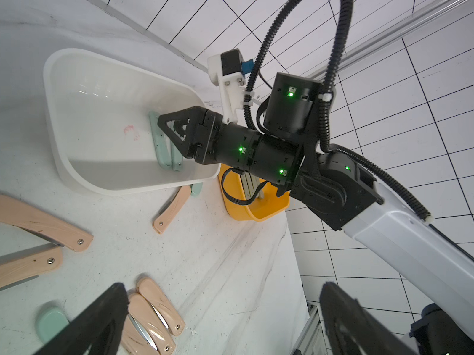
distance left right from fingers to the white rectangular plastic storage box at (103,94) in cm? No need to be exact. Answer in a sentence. I'd say 17 centimeters to the left.
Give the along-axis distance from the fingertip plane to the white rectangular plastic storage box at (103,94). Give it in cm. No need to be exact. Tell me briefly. Looks like 25 centimeters.
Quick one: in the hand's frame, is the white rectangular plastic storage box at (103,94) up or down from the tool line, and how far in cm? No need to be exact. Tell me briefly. Around 6 centimeters up, I think.
